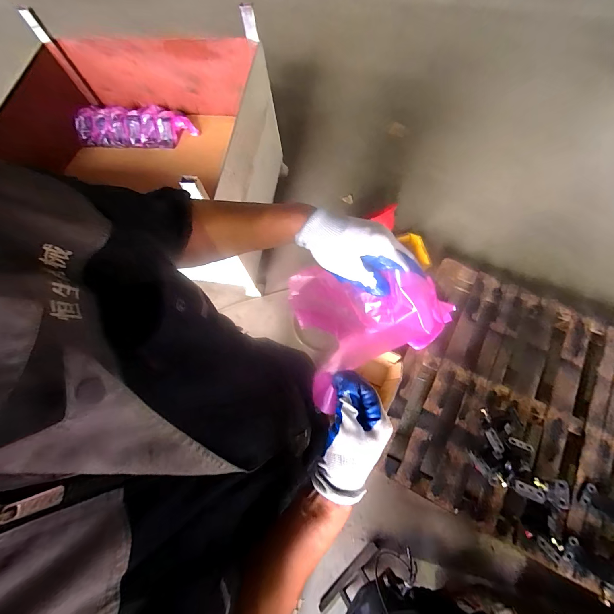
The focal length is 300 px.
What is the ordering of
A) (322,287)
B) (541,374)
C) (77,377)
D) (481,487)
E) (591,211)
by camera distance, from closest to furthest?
(77,377), (322,287), (481,487), (541,374), (591,211)

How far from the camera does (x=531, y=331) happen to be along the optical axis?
1340 millimetres

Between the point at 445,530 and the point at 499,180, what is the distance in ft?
5.76

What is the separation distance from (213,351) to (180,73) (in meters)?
1.58

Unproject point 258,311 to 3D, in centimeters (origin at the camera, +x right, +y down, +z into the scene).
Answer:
(-26.0, 2.0, 162.3)

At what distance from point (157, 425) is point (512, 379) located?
1502mm

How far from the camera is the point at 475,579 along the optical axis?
3.733ft

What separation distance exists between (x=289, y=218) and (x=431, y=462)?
1.25m

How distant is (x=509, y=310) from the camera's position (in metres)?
1.34

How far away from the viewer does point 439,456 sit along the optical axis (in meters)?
1.21

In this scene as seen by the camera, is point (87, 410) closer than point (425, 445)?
Yes

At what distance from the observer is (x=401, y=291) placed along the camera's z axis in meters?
0.35

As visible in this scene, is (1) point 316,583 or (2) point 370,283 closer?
(2) point 370,283

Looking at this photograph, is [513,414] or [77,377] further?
[513,414]

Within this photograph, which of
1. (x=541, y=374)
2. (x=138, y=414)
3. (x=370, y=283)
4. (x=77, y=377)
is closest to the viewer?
(x=77, y=377)

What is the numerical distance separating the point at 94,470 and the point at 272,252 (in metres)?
1.39

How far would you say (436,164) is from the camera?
6.040 ft

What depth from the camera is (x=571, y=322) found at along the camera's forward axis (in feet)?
4.26

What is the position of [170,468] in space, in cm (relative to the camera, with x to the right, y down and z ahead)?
(-10.0, 11.7, 22.0)

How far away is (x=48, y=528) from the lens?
0.16m

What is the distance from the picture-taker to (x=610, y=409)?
3.887ft

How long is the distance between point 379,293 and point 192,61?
1510 millimetres

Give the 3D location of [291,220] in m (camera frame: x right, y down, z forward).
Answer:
(-0.018, -0.102, 0.349)
